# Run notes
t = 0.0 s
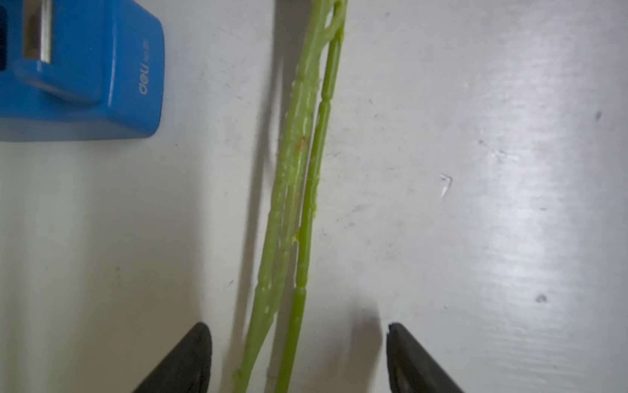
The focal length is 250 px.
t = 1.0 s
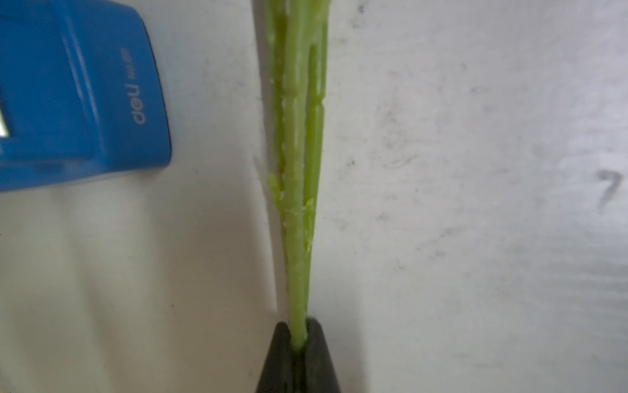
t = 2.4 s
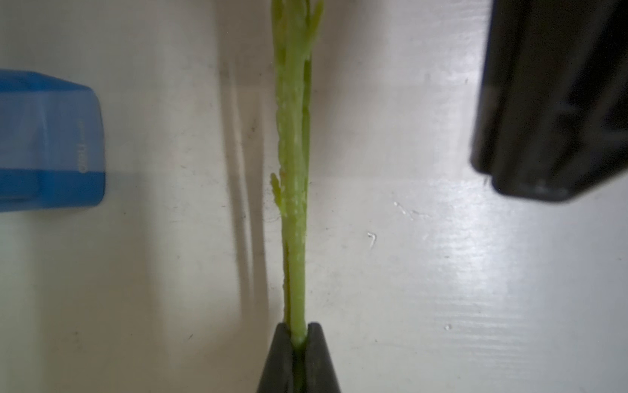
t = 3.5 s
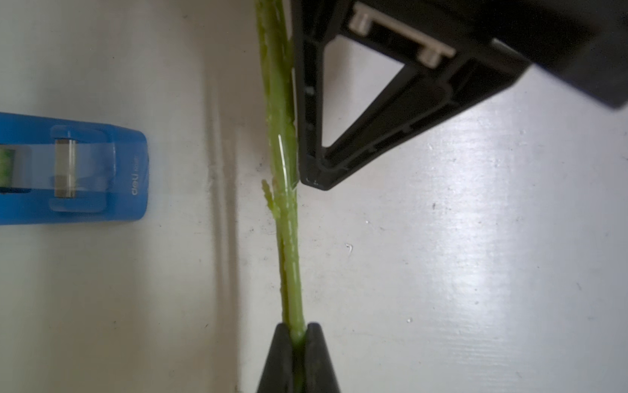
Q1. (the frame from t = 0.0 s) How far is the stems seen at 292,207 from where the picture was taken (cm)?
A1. 10 cm.

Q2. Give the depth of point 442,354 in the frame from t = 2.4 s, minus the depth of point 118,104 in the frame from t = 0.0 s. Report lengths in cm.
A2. 3 cm.

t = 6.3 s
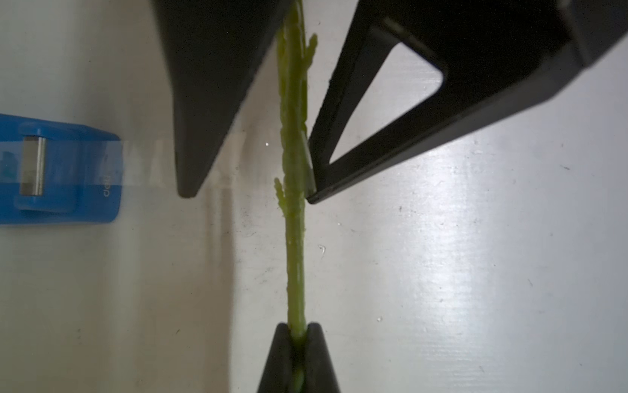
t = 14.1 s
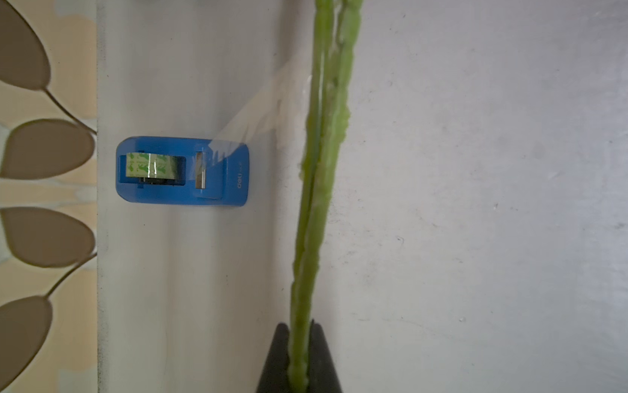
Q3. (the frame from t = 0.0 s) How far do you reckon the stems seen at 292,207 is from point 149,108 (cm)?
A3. 8 cm.

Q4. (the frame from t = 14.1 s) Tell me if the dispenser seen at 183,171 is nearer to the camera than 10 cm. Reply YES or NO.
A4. NO.

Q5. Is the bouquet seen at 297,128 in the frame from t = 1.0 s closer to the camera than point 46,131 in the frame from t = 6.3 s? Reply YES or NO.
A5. YES.

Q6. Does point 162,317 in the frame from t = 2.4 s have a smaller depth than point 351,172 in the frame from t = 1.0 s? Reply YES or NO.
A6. NO.

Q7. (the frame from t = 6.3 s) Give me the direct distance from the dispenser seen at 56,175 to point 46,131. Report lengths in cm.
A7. 2 cm.

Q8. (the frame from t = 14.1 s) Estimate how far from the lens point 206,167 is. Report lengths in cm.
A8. 18 cm.

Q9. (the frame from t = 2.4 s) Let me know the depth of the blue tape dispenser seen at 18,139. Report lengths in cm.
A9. 8 cm.

